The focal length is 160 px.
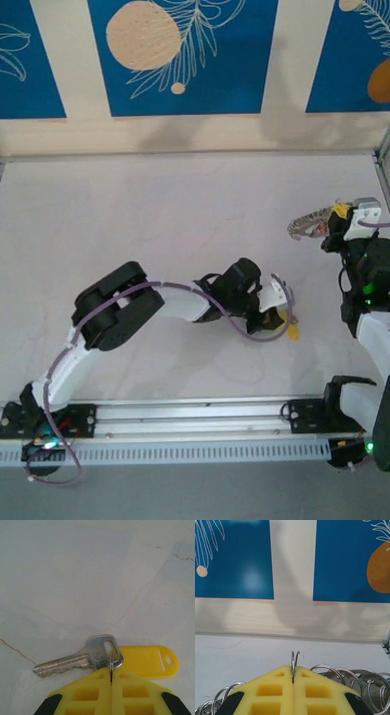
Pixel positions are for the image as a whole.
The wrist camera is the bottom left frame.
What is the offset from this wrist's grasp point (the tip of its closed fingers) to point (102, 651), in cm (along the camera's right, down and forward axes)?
(-0.6, -1.3, 1.0)

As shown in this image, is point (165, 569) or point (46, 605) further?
point (165, 569)

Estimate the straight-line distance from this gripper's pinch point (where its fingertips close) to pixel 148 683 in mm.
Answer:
28

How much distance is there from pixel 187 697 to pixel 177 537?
190 mm

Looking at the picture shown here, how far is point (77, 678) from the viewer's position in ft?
0.32

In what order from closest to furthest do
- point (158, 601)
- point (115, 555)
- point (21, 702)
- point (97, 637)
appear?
point (21, 702)
point (97, 637)
point (158, 601)
point (115, 555)

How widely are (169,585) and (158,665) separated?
0.08m

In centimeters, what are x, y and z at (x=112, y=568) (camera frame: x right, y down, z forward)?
(1.4, -4.6, 14.9)

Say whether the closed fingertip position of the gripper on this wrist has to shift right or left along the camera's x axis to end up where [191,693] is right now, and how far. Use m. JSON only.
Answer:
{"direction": "right", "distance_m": 0.053}

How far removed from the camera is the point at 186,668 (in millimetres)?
108

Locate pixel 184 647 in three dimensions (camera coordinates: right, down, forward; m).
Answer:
(0.066, 0.023, 0.116)

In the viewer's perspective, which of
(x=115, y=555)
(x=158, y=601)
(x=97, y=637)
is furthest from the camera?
(x=115, y=555)

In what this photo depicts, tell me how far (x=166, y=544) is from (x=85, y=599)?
5.18 inches

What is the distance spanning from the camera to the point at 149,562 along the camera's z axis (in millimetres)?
162

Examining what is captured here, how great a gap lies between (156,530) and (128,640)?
161mm

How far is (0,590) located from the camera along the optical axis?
0.12 metres

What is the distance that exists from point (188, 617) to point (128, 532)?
0.12m

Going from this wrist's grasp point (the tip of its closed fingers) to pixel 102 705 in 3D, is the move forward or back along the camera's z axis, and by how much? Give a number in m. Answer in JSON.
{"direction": "back", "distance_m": 0.037}

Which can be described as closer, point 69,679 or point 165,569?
point 69,679

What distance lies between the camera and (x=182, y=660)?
110 millimetres

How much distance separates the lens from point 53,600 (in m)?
0.12

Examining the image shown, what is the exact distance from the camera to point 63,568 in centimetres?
14.1

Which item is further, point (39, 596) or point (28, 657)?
point (39, 596)

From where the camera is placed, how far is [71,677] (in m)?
0.10

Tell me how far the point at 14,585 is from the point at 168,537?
0.18 m

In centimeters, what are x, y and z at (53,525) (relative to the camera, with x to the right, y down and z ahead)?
(-4.7, -9.7, 17.1)

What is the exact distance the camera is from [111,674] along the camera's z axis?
81 mm
